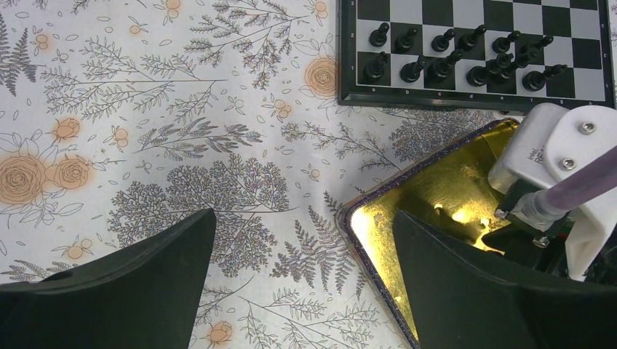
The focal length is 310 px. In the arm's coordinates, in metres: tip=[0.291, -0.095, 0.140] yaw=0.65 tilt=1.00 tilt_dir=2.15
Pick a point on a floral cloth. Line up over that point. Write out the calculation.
Floral cloth: pixel (172, 115)
Going straight down, the gripper lands at: (290, 216)
Error right in the image: about -0.107 m
Error up in the image: about 0.090 m
Image right, in the arm's axes = (cos(yaw), sin(yaw)) = (cos(0.65), sin(0.65)) = (0.796, 0.605)
Image up, in the arm's axes = (-sin(yaw), cos(yaw)) = (-0.605, 0.796)
Move = error right * image right + error up * image up = -0.107 * (0.796, 0.605) + 0.090 * (-0.605, 0.796) = (-0.140, 0.007) m
New position = tip + move = (0.291, -0.095) + (-0.140, 0.007) = (0.151, -0.088) m
Distance to move = sqrt((-0.140)^2 + 0.007^2) = 0.140 m
Lined up before the move (within 0.02 m)? 0.140 >= 0.02, so no
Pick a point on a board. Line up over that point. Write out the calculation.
Board: pixel (572, 19)
Going straight down, the gripper lands at: (290, 216)
Error right in the image: about 0.283 m
Error up in the image: about 0.198 m
Image right, in the arm's axes = (cos(yaw), sin(yaw)) = (cos(0.65), sin(0.65)) = (0.796, 0.605)
Image up, in the arm's axes = (-sin(yaw), cos(yaw)) = (-0.605, 0.796)
Move = error right * image right + error up * image up = 0.283 * (0.796, 0.605) + 0.198 * (-0.605, 0.796) = (0.105, 0.329) m
New position = tip + move = (0.291, -0.095) + (0.105, 0.329) = (0.396, 0.234) m
Distance to move = sqrt(0.105^2 + 0.329^2) = 0.345 m
Lined up before the move (within 0.02 m)? 0.345 >= 0.02, so no
